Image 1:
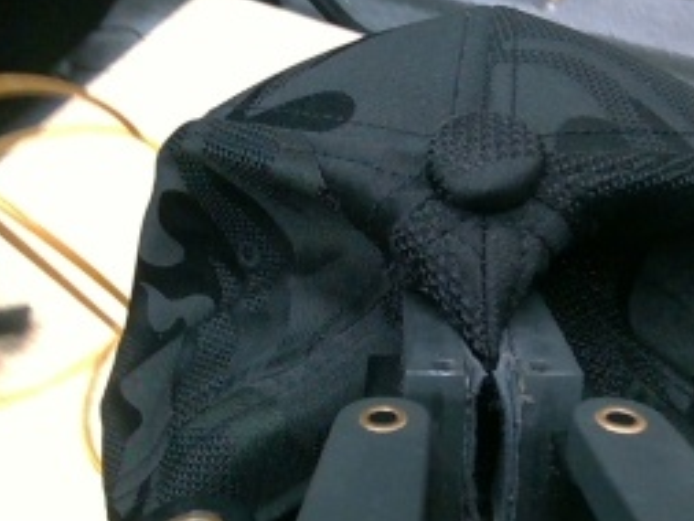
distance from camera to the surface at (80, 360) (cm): 47.1
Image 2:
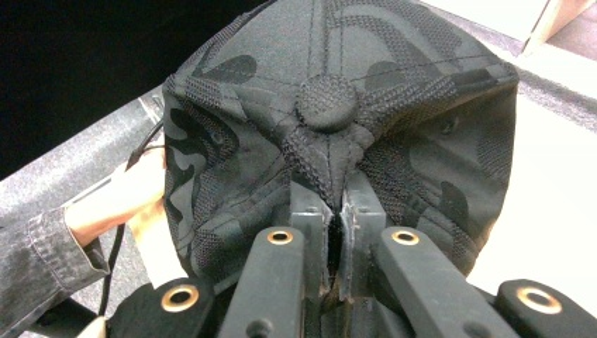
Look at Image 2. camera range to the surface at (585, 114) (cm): 114.5
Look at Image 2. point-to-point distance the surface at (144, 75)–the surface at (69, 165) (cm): 56.5
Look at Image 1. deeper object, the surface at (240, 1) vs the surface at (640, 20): surface at (640, 20)
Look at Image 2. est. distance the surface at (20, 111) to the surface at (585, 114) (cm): 213.3
